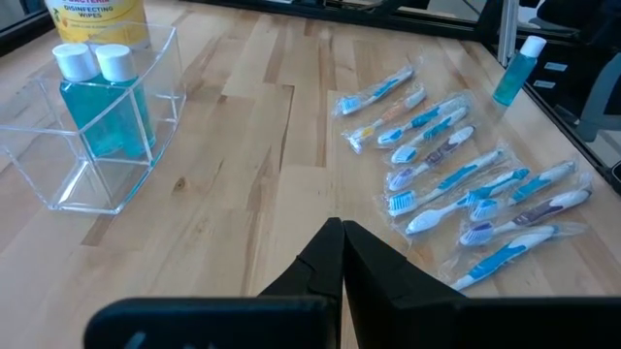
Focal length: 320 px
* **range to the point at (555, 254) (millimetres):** 266
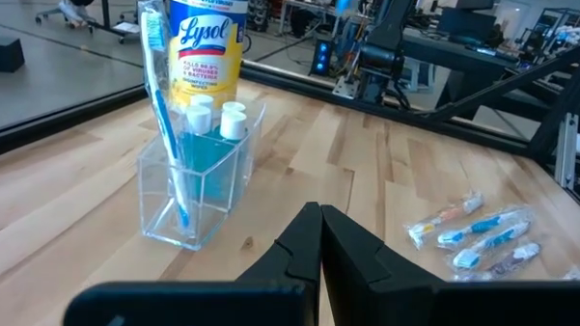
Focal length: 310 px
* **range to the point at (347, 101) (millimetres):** 689
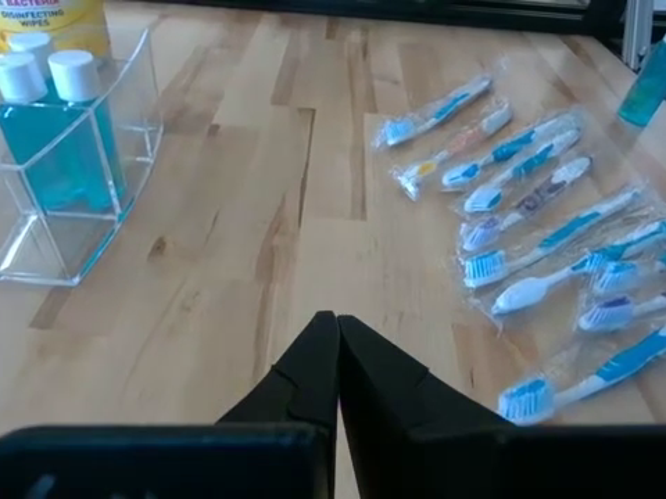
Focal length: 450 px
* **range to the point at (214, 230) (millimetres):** 282
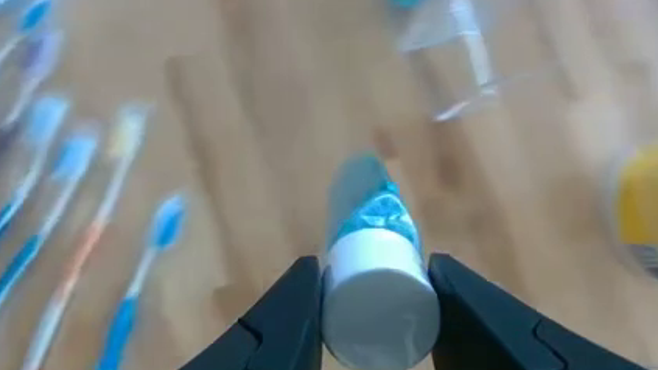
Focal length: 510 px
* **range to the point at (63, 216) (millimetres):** 315
